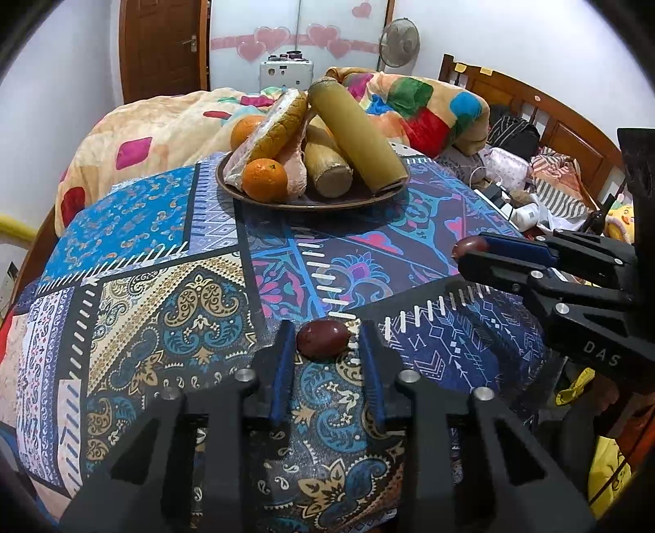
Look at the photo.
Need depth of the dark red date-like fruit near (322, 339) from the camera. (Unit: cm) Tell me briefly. The distance between the lens and the dark red date-like fruit near (322, 339) is 11.5 centimetres.
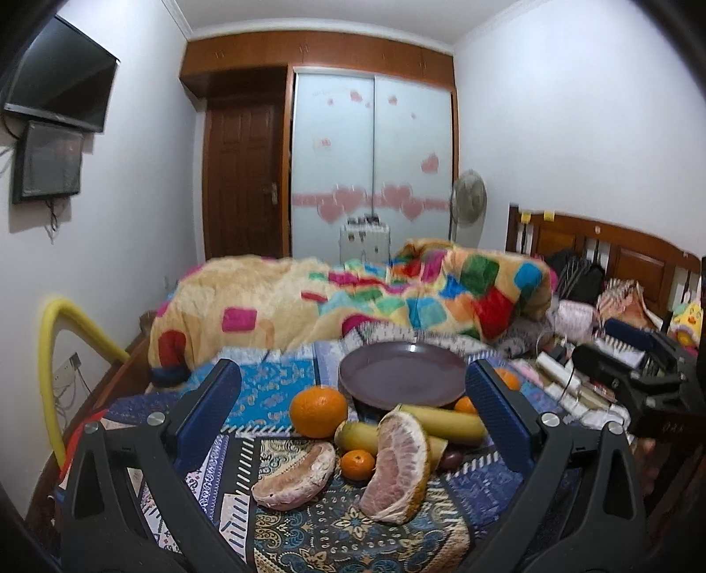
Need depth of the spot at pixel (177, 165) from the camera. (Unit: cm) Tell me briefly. The distance between the lens and the spot at pixel (177, 165) is 188.9 centimetres.
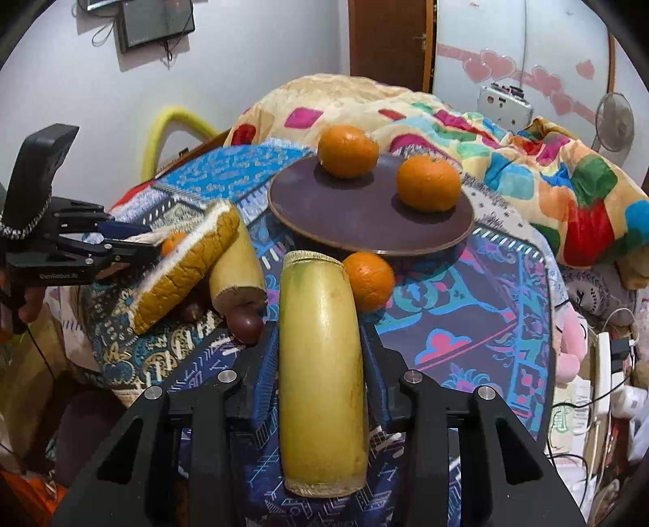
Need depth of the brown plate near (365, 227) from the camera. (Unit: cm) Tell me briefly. The distance between the lens and the brown plate near (365, 227) is 20.5 centimetres.
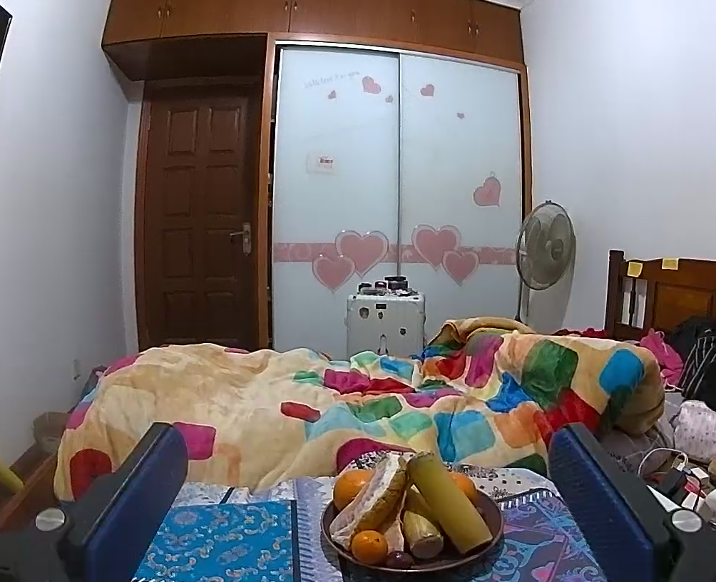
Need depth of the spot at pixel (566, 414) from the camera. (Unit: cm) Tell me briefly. The distance between the lens and the spot at pixel (566, 414) is 79.4 centimetres.
